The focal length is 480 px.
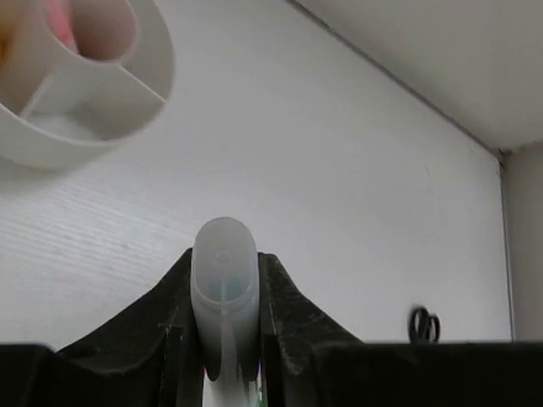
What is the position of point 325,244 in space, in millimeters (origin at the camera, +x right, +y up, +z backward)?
(63, -49, -572)

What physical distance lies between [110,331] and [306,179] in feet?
1.63

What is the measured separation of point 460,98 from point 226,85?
478 mm

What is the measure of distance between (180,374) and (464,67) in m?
0.77

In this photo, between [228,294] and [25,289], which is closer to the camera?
[228,294]

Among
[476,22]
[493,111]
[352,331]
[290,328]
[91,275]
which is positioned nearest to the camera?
[290,328]

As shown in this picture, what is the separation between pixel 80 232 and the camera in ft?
1.25

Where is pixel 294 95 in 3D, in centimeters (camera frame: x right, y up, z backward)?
(2.7, 13.0, -58.7)

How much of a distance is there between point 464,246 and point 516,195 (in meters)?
0.27

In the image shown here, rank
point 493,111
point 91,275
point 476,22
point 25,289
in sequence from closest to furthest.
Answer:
point 25,289, point 91,275, point 476,22, point 493,111

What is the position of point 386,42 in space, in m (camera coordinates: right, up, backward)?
(0.166, 0.233, -0.704)

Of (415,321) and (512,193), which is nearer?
(415,321)

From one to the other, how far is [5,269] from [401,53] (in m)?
0.61

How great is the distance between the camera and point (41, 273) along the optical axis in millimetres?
353

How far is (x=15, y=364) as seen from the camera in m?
0.03

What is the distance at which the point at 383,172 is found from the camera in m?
0.68

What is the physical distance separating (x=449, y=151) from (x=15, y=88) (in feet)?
2.29

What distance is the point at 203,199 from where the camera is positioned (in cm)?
46.6

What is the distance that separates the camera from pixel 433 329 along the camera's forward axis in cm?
68.1

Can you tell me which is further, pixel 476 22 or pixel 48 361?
pixel 476 22

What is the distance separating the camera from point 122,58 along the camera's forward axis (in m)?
0.30

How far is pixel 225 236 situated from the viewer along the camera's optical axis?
11.0cm

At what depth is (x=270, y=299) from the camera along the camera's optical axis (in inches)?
4.00
